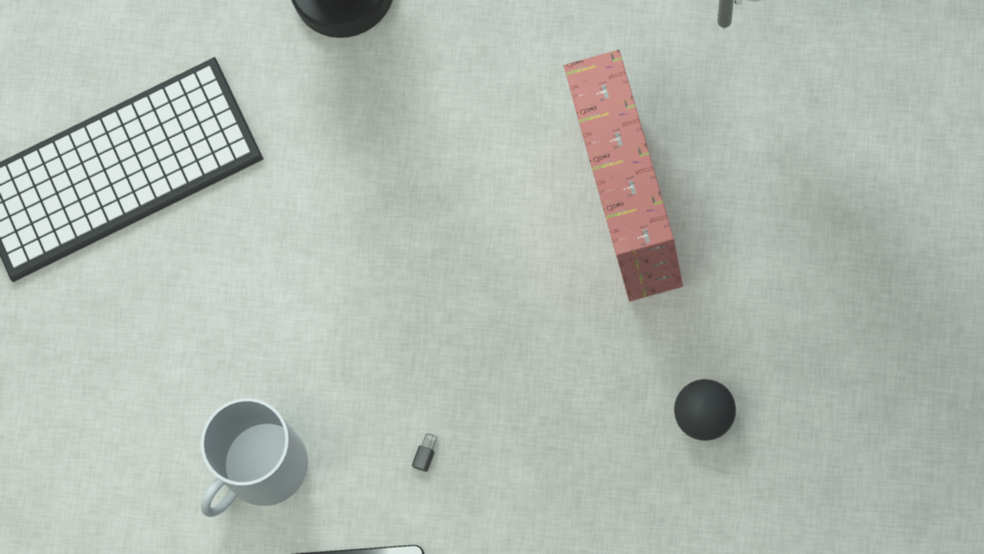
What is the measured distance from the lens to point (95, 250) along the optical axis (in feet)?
9.132

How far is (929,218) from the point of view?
8.785 ft

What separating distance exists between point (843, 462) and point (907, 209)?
0.278m

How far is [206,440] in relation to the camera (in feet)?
8.565

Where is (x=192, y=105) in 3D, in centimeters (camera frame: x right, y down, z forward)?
(-32.4, -18.5, 279.9)

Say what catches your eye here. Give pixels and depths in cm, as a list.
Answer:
- keyboard (121, 167): 278.9 cm
- ball (705, 410): 258.6 cm

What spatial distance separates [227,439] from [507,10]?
556 millimetres

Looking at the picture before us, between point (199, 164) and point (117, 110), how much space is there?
11.4cm

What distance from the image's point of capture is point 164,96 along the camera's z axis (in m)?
2.806

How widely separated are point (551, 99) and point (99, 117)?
19.42 inches

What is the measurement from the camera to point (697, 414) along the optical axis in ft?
8.491

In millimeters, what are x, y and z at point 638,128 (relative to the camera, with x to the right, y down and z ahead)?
(146, -148, 2568)

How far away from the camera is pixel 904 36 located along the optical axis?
2738 millimetres

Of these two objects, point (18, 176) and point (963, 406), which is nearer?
point (963, 406)

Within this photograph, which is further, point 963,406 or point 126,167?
point 126,167

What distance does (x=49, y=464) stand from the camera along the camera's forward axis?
8.927 ft

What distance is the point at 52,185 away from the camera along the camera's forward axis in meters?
2.794
